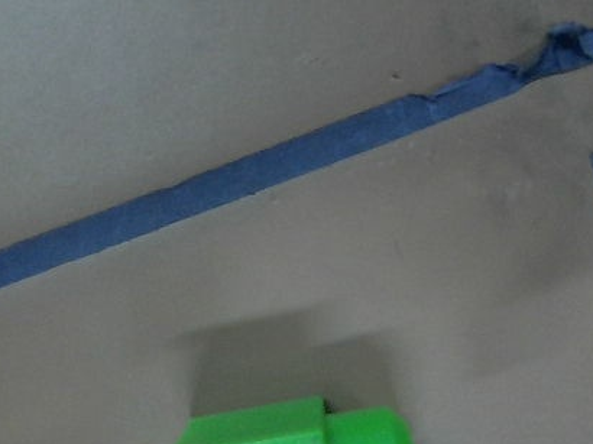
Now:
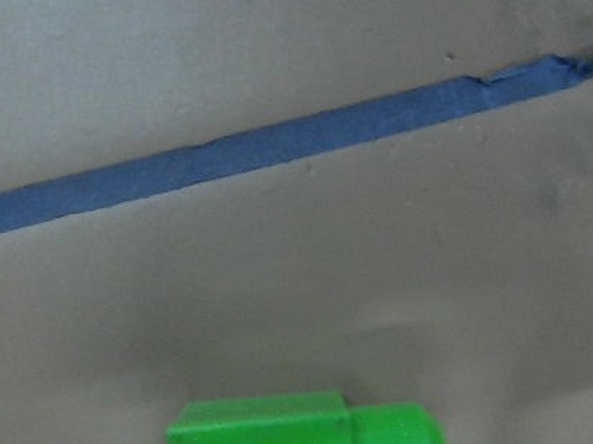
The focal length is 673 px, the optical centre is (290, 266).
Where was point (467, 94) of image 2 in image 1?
[414, 111]
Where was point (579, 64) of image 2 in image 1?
[519, 70]
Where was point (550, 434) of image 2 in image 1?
[515, 416]
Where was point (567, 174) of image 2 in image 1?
[514, 177]
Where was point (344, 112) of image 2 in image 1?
[300, 141]
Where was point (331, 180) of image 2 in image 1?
[295, 206]
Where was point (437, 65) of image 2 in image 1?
[383, 87]
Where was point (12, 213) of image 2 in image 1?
[12, 267]
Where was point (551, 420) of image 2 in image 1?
[516, 403]
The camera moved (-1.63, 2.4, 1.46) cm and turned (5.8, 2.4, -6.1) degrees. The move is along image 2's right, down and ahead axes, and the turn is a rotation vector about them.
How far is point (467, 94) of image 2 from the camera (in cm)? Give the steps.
In image 1: (414, 111)
Lens distortion: small
Corrected for the turn = (414, 111) rotated by (-5.8, -2.4, 6.1) degrees = (395, 194)
Disparity in y = 194 - 94 = 100 px
Pixels from centre = 194 - 266 = -72 px
Depth = (focal length · move down - pixels from centre · move ahead) / disparity = (673 · 2.4 - (-72) · 1.46) / 100 = (1615.2 - (-105.12)) / 100 = 1720.32 / 100 = 17.2 cm
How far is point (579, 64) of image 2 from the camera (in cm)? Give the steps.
In image 1: (519, 70)
Lens distortion: small
Corrected for the turn = (519, 70) rotated by (-5.8, -2.4, 6.1) degrees = (499, 167)
Disparity in y = 167 - 64 = 103 px
Pixels from centre = 167 - 266 = -99 px
Depth = (focal length · move down - pixels from centre · move ahead) / disparity = (673 · 2.4 - (-99) · 1.46) / 103 = (1615.2 - (-144.54)) / 103 = 1759.74 / 103 = 17.1 cm
